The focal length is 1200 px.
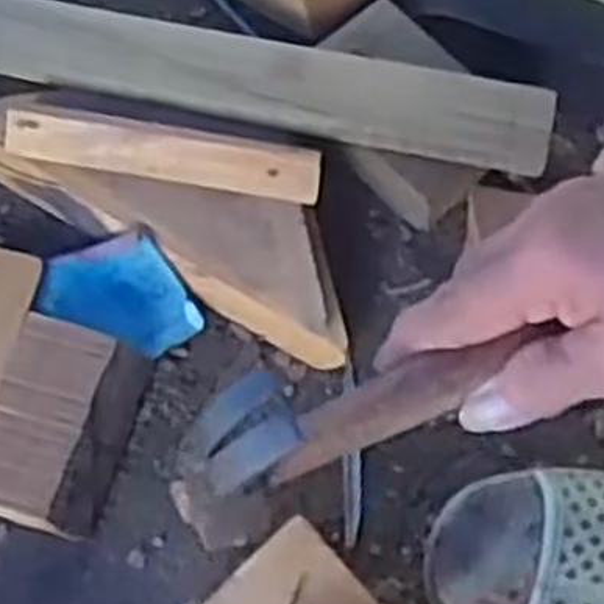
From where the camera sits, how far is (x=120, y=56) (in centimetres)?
56.6

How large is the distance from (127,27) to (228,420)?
27.8 cm

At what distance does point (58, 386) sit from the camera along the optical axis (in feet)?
1.709

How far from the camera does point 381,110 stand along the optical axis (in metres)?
0.552

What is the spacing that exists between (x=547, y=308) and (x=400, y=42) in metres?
0.256

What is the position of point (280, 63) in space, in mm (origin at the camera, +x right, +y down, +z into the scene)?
(-10, -114, 561)

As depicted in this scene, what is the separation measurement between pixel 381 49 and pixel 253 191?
0.105m

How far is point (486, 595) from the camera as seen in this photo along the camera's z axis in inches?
19.75

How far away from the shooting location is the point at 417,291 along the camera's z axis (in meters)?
0.575

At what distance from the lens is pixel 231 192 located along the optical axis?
551 mm

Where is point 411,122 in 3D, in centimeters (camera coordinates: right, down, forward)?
(5.0, -8.3, 54.9)

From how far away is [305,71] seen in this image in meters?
0.557

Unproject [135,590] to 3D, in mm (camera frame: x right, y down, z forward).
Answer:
(-70, 120, 515)

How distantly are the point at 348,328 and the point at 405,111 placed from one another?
0.340 ft

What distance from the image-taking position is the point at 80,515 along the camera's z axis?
513mm

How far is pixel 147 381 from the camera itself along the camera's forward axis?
549 millimetres
